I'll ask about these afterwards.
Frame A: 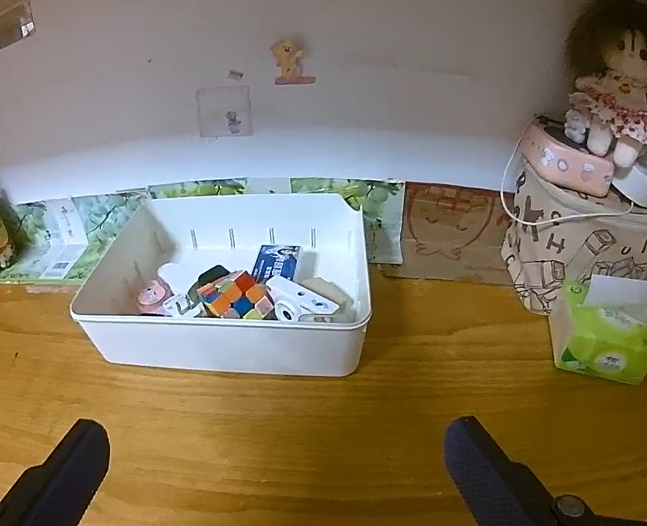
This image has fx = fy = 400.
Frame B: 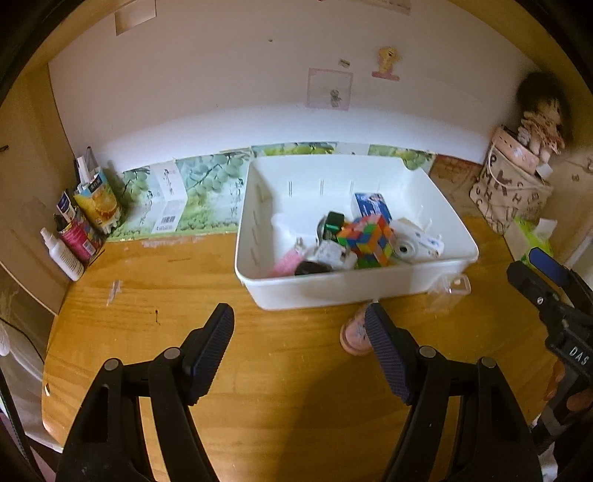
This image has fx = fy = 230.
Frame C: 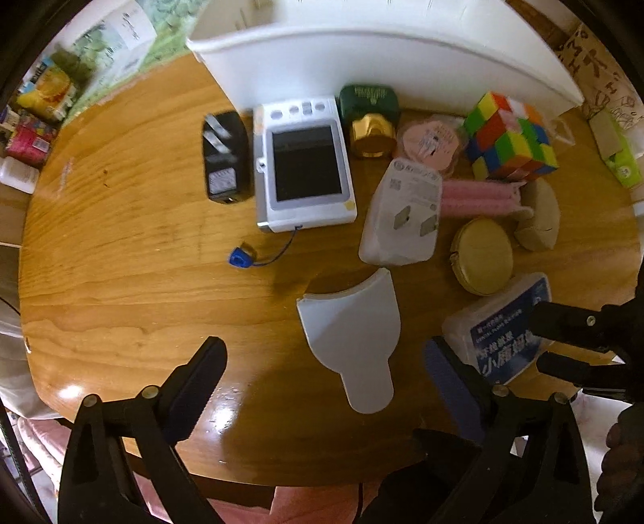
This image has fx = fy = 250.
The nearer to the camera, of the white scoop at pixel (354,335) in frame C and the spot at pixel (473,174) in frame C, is the white scoop at pixel (354,335) in frame C.
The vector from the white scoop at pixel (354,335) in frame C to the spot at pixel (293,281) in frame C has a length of 2.0 in.
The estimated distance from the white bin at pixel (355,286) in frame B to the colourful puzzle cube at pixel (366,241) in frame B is 2.5 in.
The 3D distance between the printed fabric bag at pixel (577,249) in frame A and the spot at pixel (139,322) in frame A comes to 18.9 in.
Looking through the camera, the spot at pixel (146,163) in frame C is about 6.3 in away.
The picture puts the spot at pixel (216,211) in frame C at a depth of 6.2 in.
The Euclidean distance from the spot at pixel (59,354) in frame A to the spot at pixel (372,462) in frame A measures 15.5 in.
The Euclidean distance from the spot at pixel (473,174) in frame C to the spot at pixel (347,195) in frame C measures 4.5 in.
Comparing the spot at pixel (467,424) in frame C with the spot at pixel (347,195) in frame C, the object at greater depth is the spot at pixel (347,195) in frame C.
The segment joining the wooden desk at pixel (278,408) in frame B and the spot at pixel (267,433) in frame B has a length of 1.3 in.
